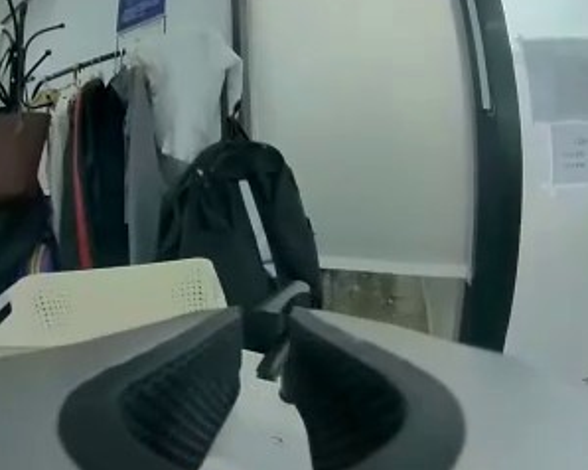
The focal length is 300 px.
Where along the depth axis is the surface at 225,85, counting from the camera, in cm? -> Looks like 73.5 cm.
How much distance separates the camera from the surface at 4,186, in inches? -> Depth: 23.4 in.
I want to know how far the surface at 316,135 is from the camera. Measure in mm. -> 1123 mm or so.
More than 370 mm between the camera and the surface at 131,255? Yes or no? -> Yes.
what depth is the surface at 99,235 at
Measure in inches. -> 29.0 in.
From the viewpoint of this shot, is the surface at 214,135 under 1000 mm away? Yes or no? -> Yes.
